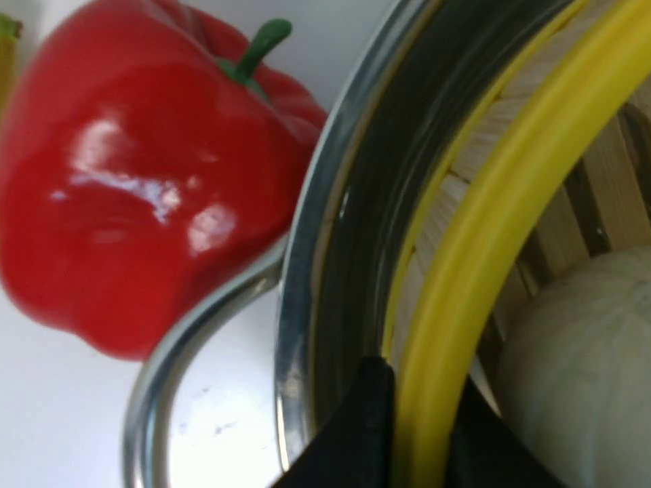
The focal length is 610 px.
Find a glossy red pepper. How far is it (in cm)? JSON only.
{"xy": [131, 184], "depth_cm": 12.7}
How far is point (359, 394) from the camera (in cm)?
9.9
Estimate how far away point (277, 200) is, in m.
0.134
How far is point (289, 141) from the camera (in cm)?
13.6
